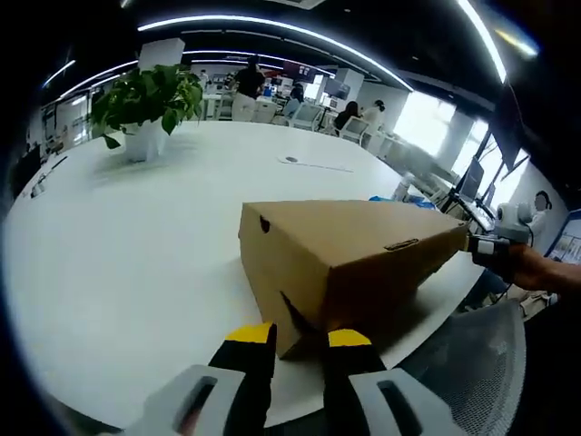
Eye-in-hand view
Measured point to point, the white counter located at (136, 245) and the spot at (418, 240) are 347 millimetres apart.
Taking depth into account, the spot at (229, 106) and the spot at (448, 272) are 3066 millimetres apart.
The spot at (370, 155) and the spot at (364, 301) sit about 1139 millimetres from each other.
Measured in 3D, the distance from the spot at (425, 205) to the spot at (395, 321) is 422 millimetres.
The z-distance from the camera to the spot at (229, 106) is 2209 millimetres.
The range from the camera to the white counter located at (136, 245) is 213 millimetres.
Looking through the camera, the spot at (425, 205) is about 499 millimetres away.
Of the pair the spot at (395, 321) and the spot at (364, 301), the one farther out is the spot at (395, 321).
